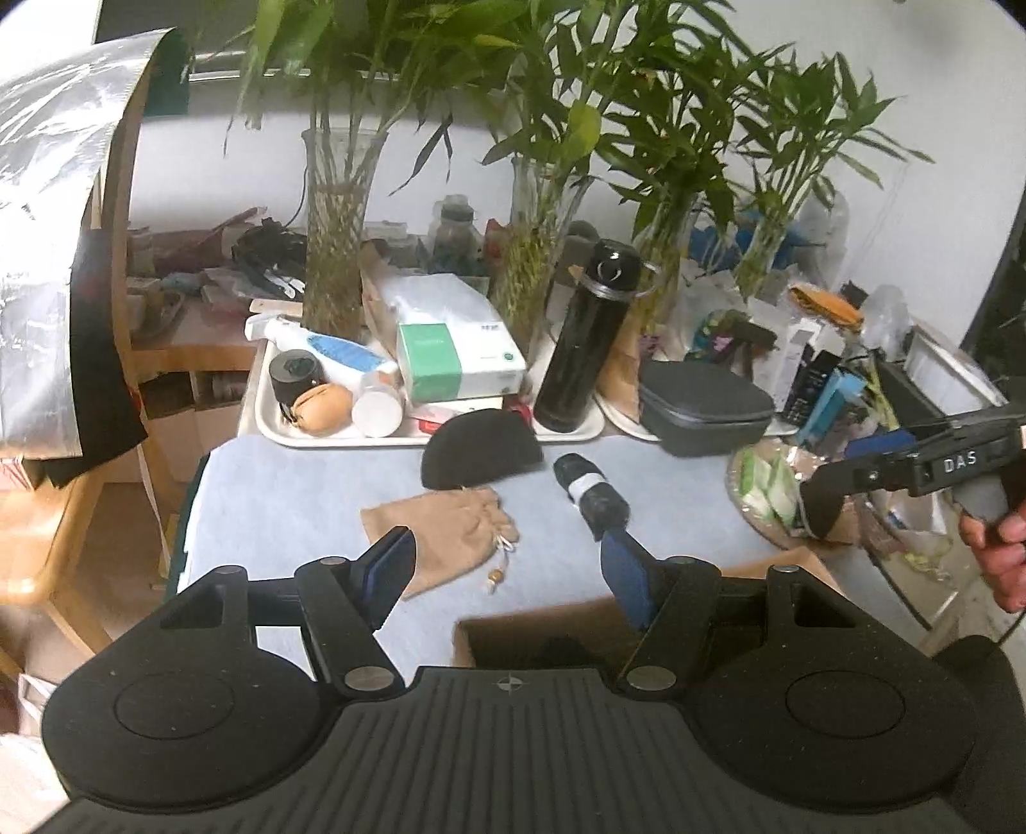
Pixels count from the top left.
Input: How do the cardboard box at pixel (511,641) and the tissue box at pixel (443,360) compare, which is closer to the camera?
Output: the cardboard box
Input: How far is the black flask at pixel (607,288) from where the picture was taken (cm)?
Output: around 48.2 cm
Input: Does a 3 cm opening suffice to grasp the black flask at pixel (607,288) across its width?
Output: nope
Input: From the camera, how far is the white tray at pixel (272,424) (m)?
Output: around 0.469 m
